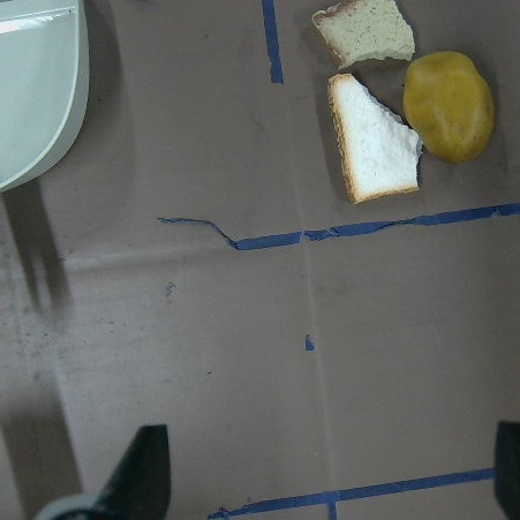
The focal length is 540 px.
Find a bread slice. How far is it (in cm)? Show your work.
Location: (378, 148)
Edges: (369, 92), (389, 194)
Span in pixels = sqrt((389 - 369)^2 + (194 - 92)^2) = 104 px
True span: about 8.8 cm
Depth = focal length * true span / span in pixels = 540 * 8.8 / 104 = 45.7 cm
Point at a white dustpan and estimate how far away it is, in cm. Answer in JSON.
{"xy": [2, 65], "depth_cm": 45.0}
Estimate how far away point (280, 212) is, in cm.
47.0
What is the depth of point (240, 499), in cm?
48.7
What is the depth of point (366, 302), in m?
0.479
